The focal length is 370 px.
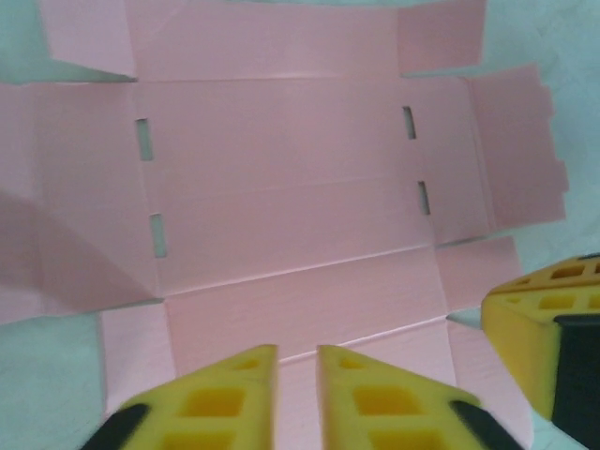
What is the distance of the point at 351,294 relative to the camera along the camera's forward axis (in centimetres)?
19.3

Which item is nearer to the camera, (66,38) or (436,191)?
(66,38)

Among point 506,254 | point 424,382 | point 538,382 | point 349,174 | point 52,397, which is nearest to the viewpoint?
point 424,382

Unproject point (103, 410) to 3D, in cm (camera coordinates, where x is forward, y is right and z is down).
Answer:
(15.2, -8.0, 7.7)

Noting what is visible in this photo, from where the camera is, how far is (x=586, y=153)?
261mm

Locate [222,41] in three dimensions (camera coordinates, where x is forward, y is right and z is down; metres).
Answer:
(0.188, -0.037, -0.095)

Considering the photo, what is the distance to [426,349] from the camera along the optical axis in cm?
20.2

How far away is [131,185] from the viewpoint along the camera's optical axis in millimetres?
167

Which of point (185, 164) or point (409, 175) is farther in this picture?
point (409, 175)

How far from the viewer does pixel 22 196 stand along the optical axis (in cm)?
15.3

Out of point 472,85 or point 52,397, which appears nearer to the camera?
point 52,397

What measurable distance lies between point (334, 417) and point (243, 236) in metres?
0.123

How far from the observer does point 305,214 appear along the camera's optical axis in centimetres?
19.0

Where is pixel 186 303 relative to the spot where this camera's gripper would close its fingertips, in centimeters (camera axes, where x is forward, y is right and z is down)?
(7.5, -5.0, 0.0)

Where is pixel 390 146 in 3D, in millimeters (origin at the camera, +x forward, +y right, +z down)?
(211, 55, -46)

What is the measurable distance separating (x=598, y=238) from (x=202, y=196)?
0.269 meters

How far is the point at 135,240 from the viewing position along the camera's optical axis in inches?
6.47

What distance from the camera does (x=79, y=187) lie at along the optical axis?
16.0 cm

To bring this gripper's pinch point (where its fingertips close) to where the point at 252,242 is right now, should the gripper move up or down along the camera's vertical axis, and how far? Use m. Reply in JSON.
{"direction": "up", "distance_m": 0.027}

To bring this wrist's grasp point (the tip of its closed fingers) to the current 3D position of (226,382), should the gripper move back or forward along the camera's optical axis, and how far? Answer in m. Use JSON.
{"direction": "back", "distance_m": 0.022}

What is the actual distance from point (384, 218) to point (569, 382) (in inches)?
4.50

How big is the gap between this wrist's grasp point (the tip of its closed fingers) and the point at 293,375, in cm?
9.3

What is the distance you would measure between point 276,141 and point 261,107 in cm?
1.9

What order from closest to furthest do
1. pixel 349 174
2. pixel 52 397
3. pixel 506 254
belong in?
pixel 52 397 → pixel 349 174 → pixel 506 254

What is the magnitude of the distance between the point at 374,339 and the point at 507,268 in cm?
10.2

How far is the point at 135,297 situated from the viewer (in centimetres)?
16.1

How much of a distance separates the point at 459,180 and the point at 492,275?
61mm
